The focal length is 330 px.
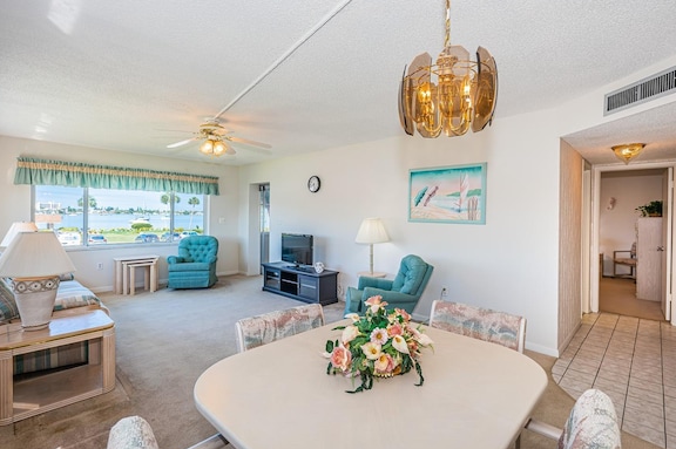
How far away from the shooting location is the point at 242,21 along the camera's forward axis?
1.95 meters

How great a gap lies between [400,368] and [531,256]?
274cm

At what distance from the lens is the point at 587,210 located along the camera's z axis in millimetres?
4588

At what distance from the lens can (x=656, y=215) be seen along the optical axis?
5.86 meters

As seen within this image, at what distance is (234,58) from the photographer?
2405mm

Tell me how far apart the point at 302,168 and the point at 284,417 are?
5.32 metres

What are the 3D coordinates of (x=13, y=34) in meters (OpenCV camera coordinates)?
(-2.06, -1.21, 2.17)

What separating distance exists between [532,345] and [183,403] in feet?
10.8

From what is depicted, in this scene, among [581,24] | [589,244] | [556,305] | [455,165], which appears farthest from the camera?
[589,244]

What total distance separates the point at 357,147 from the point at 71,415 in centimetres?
430

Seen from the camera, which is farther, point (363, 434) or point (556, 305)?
point (556, 305)

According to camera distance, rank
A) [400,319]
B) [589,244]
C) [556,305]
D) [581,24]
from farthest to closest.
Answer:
[589,244], [556,305], [581,24], [400,319]

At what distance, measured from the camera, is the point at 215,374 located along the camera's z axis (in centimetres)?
136

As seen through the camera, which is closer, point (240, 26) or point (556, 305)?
point (240, 26)

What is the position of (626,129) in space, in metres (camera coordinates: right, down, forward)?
(2.52, -0.83, 2.83)

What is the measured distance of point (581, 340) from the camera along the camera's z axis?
12.0 ft

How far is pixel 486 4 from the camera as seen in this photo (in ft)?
5.61

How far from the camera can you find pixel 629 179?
7.22 meters

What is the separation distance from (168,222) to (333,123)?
456 centimetres

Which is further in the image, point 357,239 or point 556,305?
point 357,239

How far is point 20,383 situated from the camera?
270cm

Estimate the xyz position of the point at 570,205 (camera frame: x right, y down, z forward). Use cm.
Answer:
(258, -21, 361)

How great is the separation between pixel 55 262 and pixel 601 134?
15.2 ft
